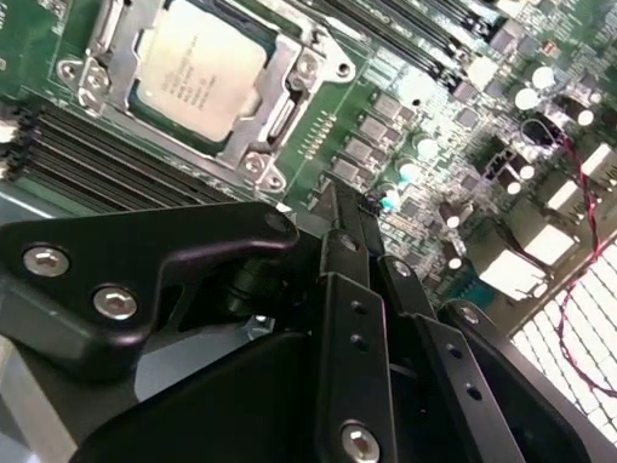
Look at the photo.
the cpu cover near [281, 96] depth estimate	187 mm
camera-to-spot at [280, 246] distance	105 mm
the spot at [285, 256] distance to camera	108 mm
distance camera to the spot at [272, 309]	112 mm
